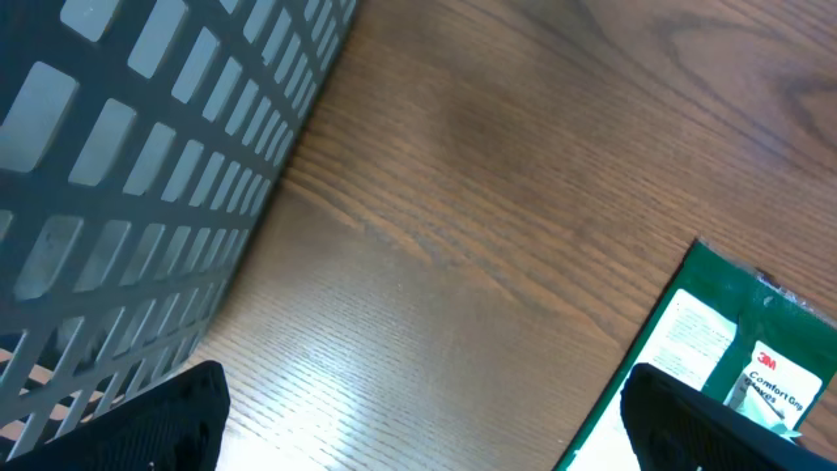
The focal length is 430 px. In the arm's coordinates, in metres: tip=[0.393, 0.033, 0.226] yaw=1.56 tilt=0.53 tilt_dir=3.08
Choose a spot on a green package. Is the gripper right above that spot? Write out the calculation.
Green package: pixel (734, 335)
Going straight down, the gripper lands at: (409, 303)
Gap right in the picture ≈ 0.246 m
Gap up in the picture ≈ -0.021 m
Picture right, in the arm's axes = (cos(yaw), sin(yaw)) = (cos(1.56), sin(1.56)) = (0.011, 1.000)
Picture up, in the arm's axes = (-sin(yaw), cos(yaw)) = (-1.000, 0.011)
Move = gap right × picture right + gap up × picture up = 0.246 × (0.011, 1.000) + (-0.021) × (-1.000, 0.011) = (0.024, 0.246) m
Target = tip + move = (0.393, 0.033) + (0.024, 0.246) = (0.417, 0.279) m
Length of the move = √(0.024² + 0.246²) = 0.247 m
Lined up (within 0.02 m)? 0.247 ≥ 0.02, so no
